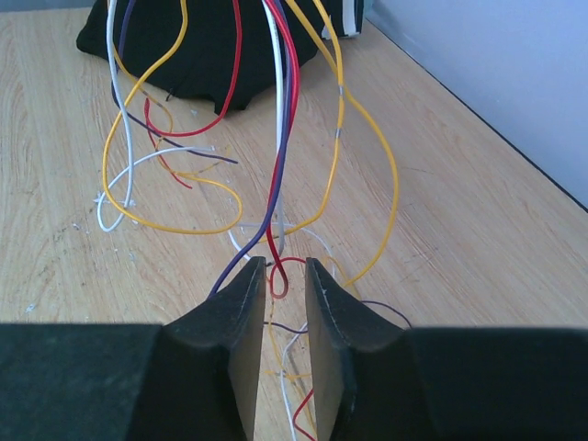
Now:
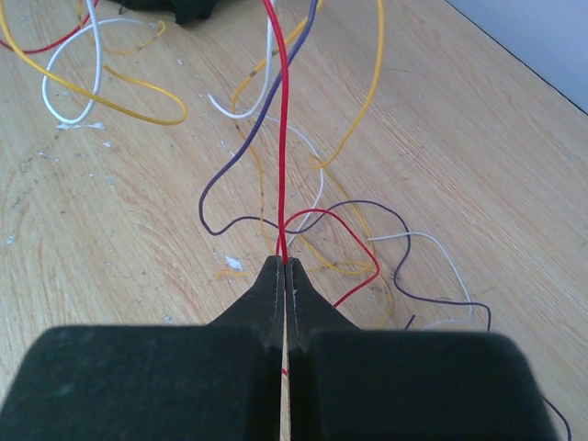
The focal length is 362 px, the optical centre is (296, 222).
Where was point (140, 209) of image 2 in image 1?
[155, 289]
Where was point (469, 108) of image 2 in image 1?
[484, 213]
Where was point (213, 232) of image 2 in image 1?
hidden
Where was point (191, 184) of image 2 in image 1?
[207, 267]
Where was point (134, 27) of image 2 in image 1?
[177, 113]
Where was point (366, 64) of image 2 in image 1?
[386, 162]
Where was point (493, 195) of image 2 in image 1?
[506, 305]
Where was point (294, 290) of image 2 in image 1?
on the gripper
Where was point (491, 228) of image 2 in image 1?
hidden
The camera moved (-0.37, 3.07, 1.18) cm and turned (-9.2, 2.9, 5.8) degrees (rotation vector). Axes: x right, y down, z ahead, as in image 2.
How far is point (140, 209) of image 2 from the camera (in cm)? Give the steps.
In image 1: (155, 289)
Lens distortion: small
Corrected for the turn = (155, 289) rotated by (9.2, -2.9, -5.8) degrees = (141, 246)
Parallax in y = 246 − 209 = 37 px
Pixels from centre = 246 − 222 = 24 px
Depth = (focal length × move down − pixels from centre × move ahead) / parallax = (362 × 3.07 − 24 × 1.18) / 37 = (1111.34 − 28.32) / 37 = 1083.02 / 37 = 29.3 cm
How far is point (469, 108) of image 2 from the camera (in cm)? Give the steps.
In image 1: (484, 213)
Lens distortion: small
Corrected for the turn = (484, 213) rotated by (9.2, -2.9, -5.8) degrees = (460, 137)
Parallax in y = 137 − 108 = 29 px
Pixels from centre = 137 − 222 = -85 px
Depth = (focal length × move down − pixels from centre × move ahead) / parallax = (362 × 3.07 − (-85) × 1.18) / 29 = (1111.34 − (-100.3)) / 29 = 1211.64 / 29 = 41.8 cm
